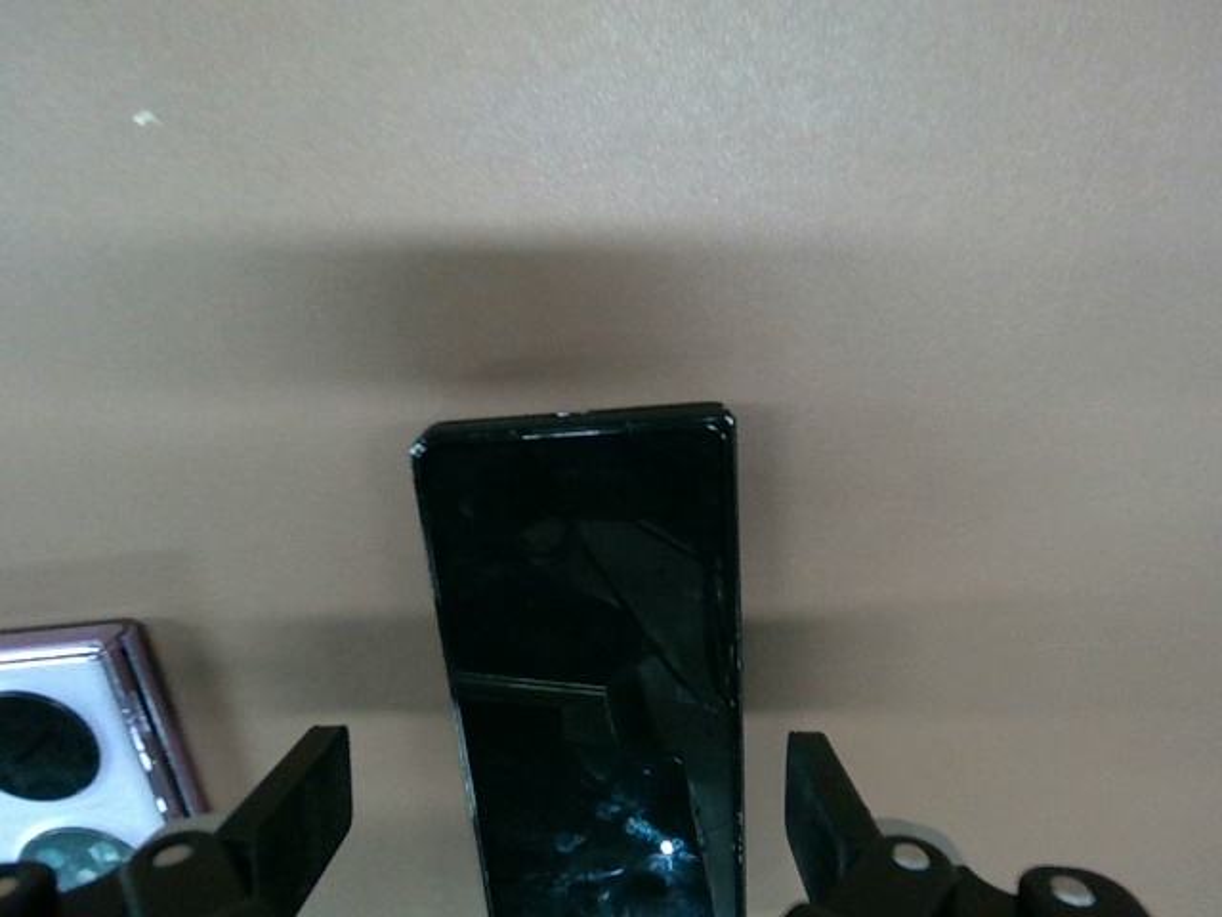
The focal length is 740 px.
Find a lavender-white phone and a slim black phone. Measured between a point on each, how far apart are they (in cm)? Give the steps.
Lavender-white phone: pixel (77, 736), depth ≈ 17.5 cm
Slim black phone: pixel (583, 631), depth ≈ 16.9 cm
Offset across the image ≈ 12.4 cm
Depth offset = 17.5 − 16.9 = 0.6 cm
Straight-line distance = √(offset across the image² + depth offset²) = √(12.4² + 0.6²) = 12.4 cm
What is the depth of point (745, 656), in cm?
18.7
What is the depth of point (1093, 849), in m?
0.212
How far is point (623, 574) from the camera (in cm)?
16.5
